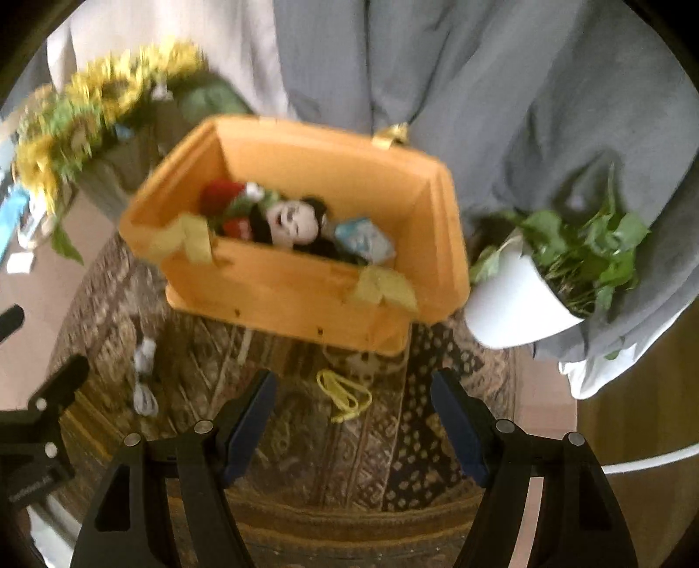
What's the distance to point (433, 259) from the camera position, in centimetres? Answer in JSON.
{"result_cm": 23.3}
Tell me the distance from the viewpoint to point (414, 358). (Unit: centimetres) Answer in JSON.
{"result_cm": 31.9}
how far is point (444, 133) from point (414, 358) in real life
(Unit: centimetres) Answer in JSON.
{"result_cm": 26.6}
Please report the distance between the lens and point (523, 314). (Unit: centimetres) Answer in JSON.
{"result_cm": 25.5}
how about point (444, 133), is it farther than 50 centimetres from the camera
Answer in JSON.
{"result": false}
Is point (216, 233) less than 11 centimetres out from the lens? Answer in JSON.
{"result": false}
